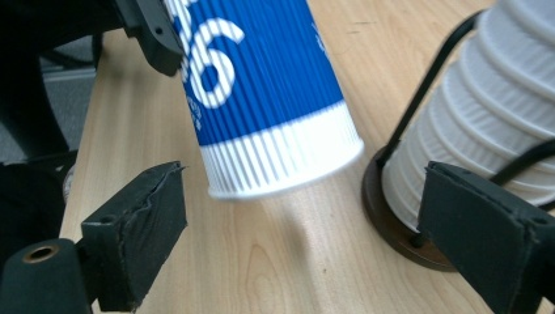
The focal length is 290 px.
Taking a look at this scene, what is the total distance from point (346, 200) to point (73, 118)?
48.41 inches

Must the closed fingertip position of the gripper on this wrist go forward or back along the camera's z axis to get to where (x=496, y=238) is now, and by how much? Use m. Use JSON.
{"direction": "back", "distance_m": 0.051}

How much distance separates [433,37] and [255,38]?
13.55 inches

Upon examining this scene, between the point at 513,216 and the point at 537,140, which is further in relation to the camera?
the point at 537,140

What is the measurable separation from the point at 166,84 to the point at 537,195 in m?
0.29

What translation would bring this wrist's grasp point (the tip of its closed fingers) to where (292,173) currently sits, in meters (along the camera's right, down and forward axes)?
(-0.003, 0.000, -0.007)

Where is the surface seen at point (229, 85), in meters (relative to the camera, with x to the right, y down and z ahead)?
(-0.017, -0.026, 0.104)

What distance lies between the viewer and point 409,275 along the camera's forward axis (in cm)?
18.7

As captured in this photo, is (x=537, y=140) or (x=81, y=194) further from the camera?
(x=81, y=194)

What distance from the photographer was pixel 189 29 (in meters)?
0.11

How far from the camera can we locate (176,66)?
0.385 feet

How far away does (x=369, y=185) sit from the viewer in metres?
0.21

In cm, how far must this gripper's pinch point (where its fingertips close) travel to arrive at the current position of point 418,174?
9.1

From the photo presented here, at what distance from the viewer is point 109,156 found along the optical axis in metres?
0.23

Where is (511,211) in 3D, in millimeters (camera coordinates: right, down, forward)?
(50, 12, 60)

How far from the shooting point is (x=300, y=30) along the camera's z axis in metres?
0.11

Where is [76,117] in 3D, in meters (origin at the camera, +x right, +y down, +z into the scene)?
(-0.782, -0.154, 1.103)

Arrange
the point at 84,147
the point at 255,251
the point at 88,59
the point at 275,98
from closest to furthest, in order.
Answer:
the point at 275,98 < the point at 255,251 < the point at 84,147 < the point at 88,59

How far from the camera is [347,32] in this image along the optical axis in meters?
0.36

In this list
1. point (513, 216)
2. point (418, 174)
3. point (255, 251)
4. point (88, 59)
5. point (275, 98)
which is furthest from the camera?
point (88, 59)

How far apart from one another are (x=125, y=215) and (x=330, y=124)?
7.6 centimetres

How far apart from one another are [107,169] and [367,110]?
234 millimetres

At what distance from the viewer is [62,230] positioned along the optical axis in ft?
0.64

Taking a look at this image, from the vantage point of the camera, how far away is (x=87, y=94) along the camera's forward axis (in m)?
1.17

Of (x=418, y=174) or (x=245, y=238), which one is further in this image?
(x=245, y=238)

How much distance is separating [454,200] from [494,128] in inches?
2.72

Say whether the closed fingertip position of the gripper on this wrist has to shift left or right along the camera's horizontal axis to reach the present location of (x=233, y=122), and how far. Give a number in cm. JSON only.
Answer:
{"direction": "left", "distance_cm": 2.5}
